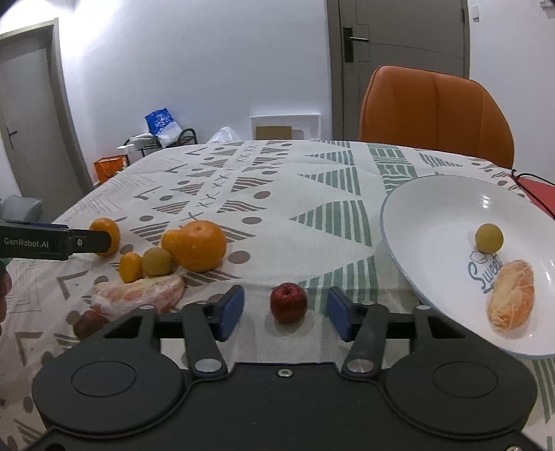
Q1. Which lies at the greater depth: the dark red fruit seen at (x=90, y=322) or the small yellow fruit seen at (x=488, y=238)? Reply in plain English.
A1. Probably the small yellow fruit.

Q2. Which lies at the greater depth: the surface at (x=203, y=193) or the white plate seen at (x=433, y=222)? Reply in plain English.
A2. Probably the surface at (x=203, y=193).

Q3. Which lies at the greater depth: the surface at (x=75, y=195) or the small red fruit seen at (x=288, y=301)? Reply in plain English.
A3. Probably the surface at (x=75, y=195).

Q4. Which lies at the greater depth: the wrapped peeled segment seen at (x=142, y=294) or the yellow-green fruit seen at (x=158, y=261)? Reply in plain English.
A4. Probably the yellow-green fruit.

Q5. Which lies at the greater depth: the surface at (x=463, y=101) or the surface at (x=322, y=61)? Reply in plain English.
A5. Probably the surface at (x=322, y=61).

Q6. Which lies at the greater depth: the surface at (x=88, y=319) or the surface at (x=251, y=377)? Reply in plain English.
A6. Probably the surface at (x=88, y=319).

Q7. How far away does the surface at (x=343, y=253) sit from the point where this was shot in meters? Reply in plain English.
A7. The surface at (x=343, y=253) sits about 0.204 m away.

